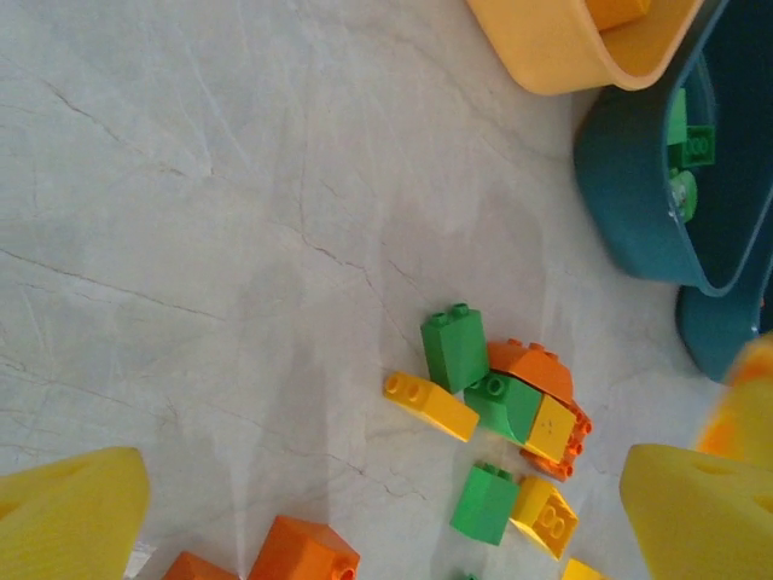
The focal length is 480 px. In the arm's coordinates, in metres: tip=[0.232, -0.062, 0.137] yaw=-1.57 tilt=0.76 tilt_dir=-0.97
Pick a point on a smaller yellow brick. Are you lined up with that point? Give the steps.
Smaller yellow brick: at (425, 399)
Where the gripper would land if lowered vertically: (194, 368)
Gap right in the picture ≈ 0.095 m
Gap up in the picture ≈ -0.021 m
Picture right, in the arm's axes = (cos(yaw), sin(yaw)) = (cos(-1.57), sin(-1.57)) = (0.001, -1.000)
Picture up, in the arm's axes = (-sin(yaw), cos(yaw)) = (1.000, 0.001)
Move = gap right × picture right + gap up × picture up = 0.095 × (0.001, -1.000) + (-0.021) × (1.000, 0.001) = (-0.021, -0.095) m
New position = tip + move = (0.232, -0.062) + (-0.021, -0.095) = (0.211, -0.157) m
Distance to move = √((-0.021)² + (-0.095)²) = 0.097 m
Lined up (within 0.02 m)? 0.097 ≥ 0.02, so no
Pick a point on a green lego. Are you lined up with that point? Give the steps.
Green lego: at (452, 335)
Where the gripper would land if lowered vertically: (194, 368)
Gap right in the picture ≈ 0.127 m
Gap up in the picture ≈ 0.004 m
Picture right, in the arm's axes = (cos(yaw), sin(yaw)) = (cos(-1.57), sin(-1.57)) = (0.001, -1.000)
Picture up, in the arm's axes = (-sin(yaw), cos(yaw)) = (1.000, 0.001)
Move = gap right × picture right + gap up × picture up = 0.127 × (0.001, -1.000) + 0.004 × (1.000, 0.001) = (0.004, -0.127) m
New position = tip + move = (0.232, -0.062) + (0.004, -0.127) = (0.236, -0.189) m
Distance to move = √(0.004² + (-0.127)²) = 0.127 m
Lined up (within 0.02 m)? 0.127 ≥ 0.02, so no
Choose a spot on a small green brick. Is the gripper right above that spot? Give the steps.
Small green brick: at (489, 494)
Where the gripper would land if lowered vertically: (194, 368)
Gap right in the picture ≈ 0.161 m
Gap up in the picture ≈ -0.094 m
Picture right, in the arm's axes = (cos(yaw), sin(yaw)) = (cos(-1.57), sin(-1.57)) = (0.001, -1.000)
Picture up, in the arm's axes = (-sin(yaw), cos(yaw)) = (1.000, 0.001)
Move = gap right × picture right + gap up × picture up = 0.161 × (0.001, -1.000) + (-0.094) × (1.000, 0.001) = (-0.094, -0.161) m
New position = tip + move = (0.232, -0.062) + (-0.094, -0.161) = (0.138, -0.223) m
Distance to move = √((-0.094)² + (-0.161)²) = 0.186 m
Lined up (within 0.02 m)? 0.186 ≥ 0.02, so no
